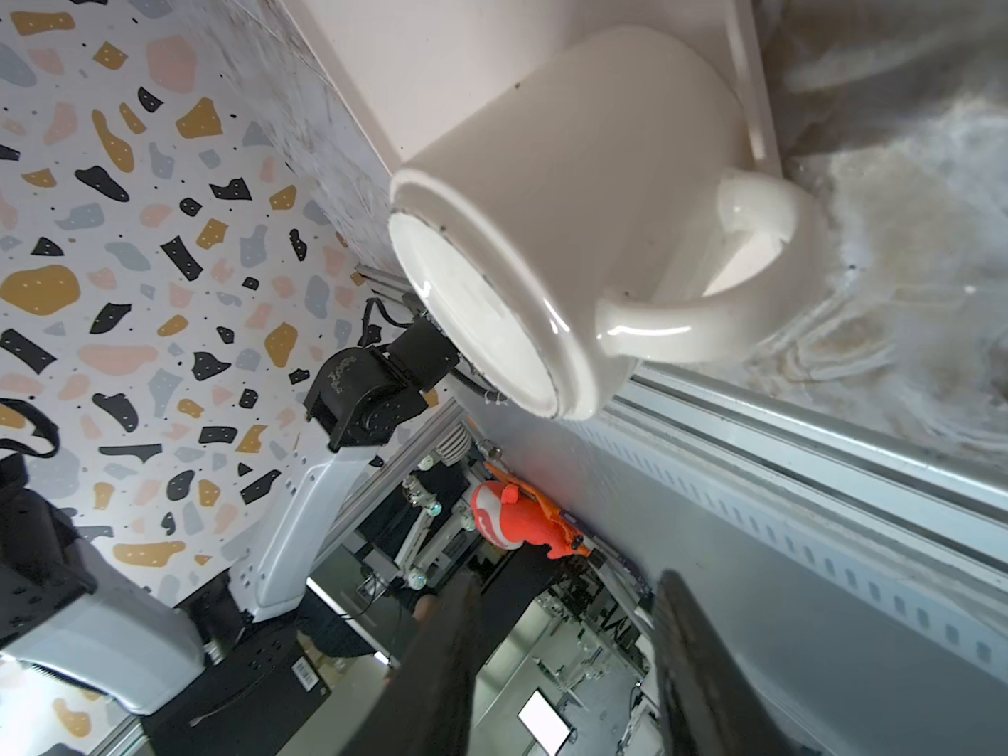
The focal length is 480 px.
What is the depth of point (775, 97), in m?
0.122
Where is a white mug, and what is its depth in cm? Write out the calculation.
Location: (574, 215)
Opposite edges: (505, 91), (695, 360)
Size in pixels = sqrt((695 - 505)^2 + (360 - 91)^2) = 329 px
True size: about 7.8 cm
Depth = focal length * true size / size in pixels = 480 * 7.8 / 329 = 11.4 cm
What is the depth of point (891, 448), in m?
0.172
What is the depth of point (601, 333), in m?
0.105
